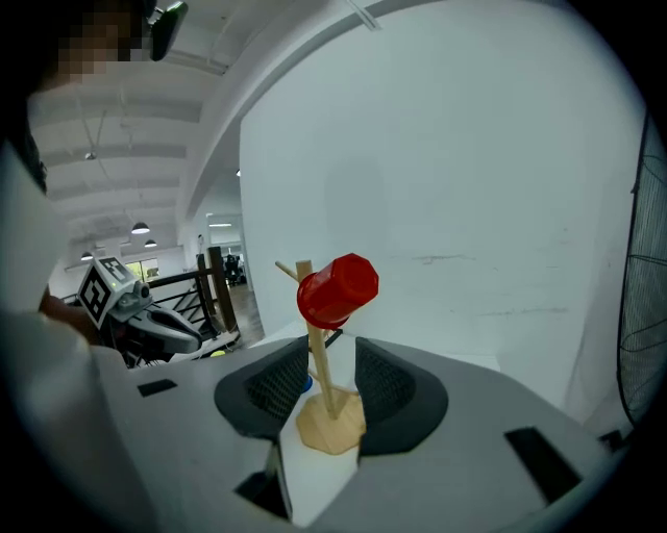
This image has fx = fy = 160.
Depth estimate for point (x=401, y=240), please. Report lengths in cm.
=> Maybe 41.3 centimetres.
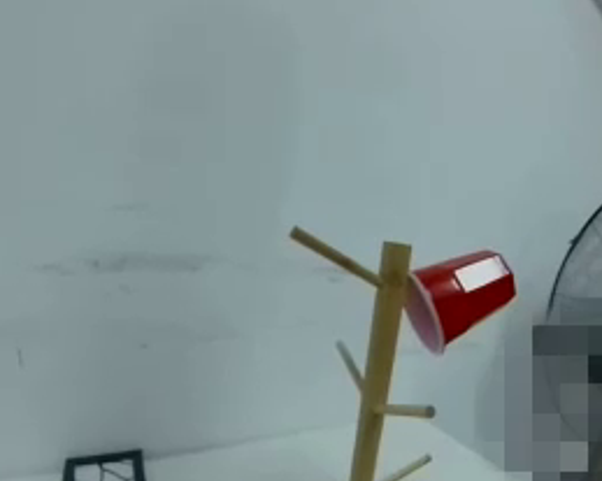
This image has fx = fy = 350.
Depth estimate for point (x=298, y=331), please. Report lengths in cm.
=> Maybe 55.4 centimetres.
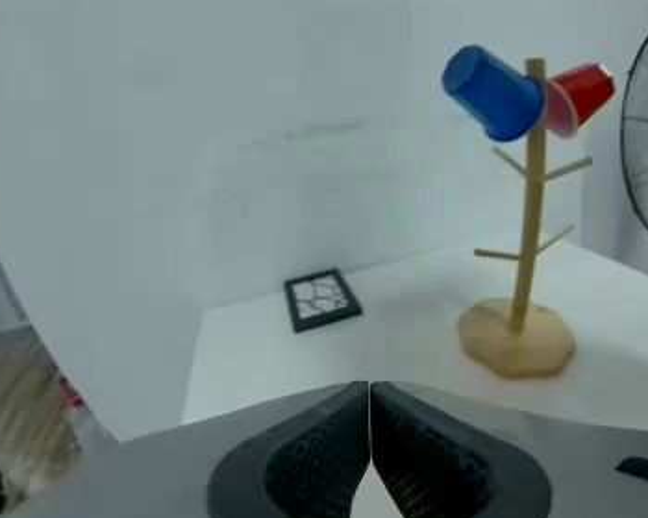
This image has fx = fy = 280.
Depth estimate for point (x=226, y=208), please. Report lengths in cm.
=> Maybe 48.4 centimetres.
